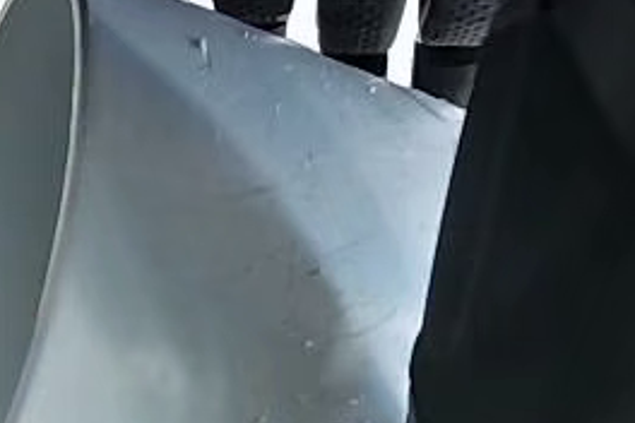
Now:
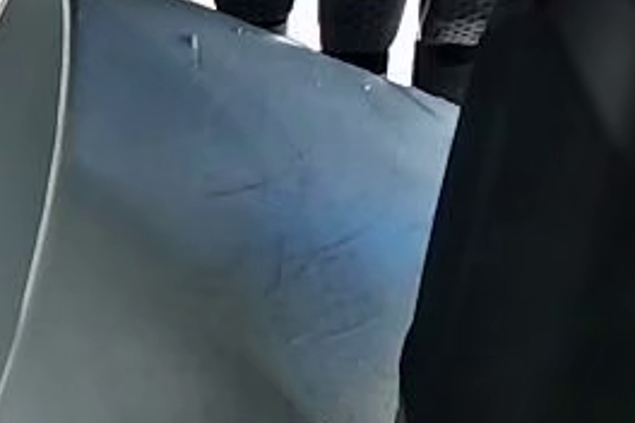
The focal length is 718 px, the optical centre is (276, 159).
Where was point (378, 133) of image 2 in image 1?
moved
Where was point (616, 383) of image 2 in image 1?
on the gripper
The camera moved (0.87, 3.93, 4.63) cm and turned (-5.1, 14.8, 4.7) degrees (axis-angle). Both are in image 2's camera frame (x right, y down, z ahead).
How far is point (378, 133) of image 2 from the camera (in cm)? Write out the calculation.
Match in image 1: it moved, so can't triangulate
Depth ≈ 9.9 cm
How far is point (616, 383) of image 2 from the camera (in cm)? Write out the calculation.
Match in image 1: it moves with the camera, so can't triangulate
Depth ≈ 5.7 cm
